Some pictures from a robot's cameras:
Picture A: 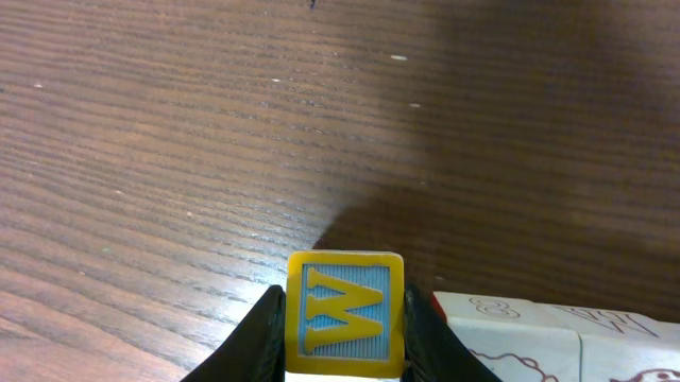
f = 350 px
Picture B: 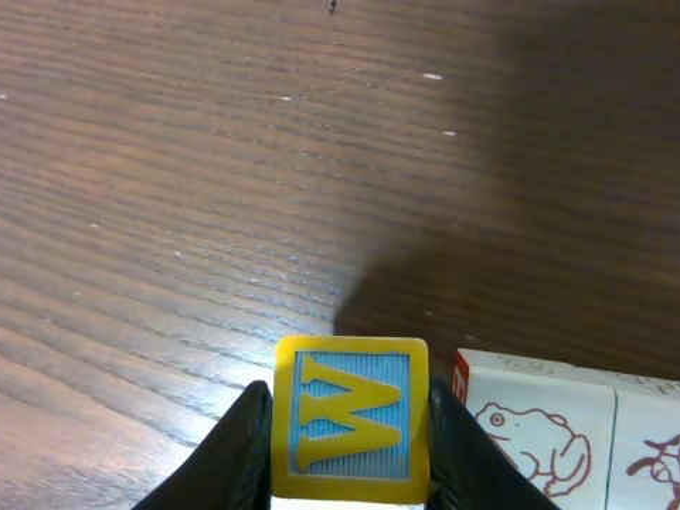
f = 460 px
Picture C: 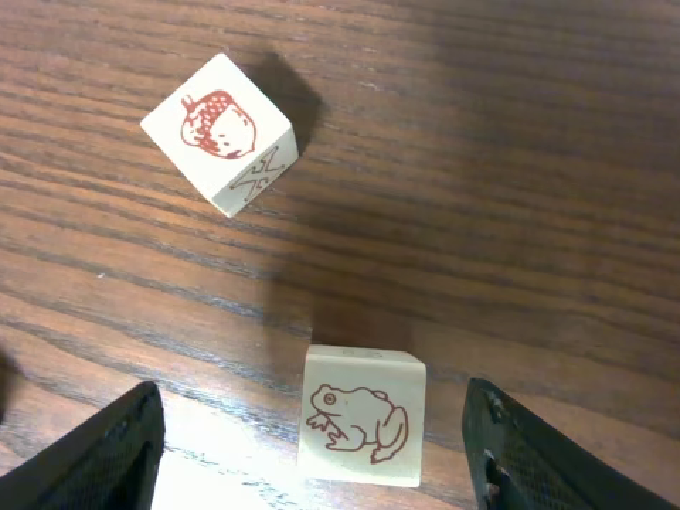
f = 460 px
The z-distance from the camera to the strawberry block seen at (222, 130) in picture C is 0.120 metres.
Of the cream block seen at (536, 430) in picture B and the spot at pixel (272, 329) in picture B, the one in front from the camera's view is the cream block seen at (536, 430) in picture B.
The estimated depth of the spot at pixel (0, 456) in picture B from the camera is 0.149 metres.
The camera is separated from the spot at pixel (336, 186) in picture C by 0.150 metres.
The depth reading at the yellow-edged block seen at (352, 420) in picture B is 0.086 metres.
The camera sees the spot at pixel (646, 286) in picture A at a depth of 0.105 metres.
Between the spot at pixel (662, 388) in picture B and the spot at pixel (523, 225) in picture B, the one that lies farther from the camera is the spot at pixel (523, 225) in picture B.
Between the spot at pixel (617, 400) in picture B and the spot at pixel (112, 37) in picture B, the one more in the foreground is the spot at pixel (617, 400) in picture B.
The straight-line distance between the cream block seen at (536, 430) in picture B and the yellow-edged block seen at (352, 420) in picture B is 0.041 metres.
